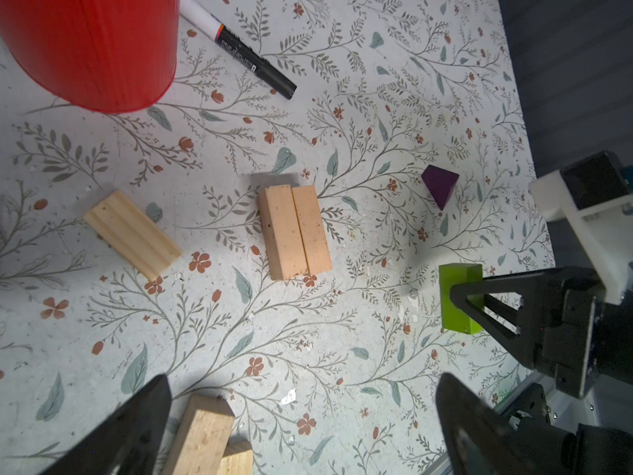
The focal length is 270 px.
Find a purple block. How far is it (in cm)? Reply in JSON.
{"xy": [439, 178], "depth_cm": 36.1}
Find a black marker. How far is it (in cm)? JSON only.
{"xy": [197, 16], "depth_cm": 23.2}
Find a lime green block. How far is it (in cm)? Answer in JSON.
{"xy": [458, 273], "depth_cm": 26.2}
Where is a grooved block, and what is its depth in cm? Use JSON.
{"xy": [123, 225], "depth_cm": 18.7}
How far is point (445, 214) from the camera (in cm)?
38.4
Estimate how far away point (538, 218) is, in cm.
51.9
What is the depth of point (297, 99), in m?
0.287
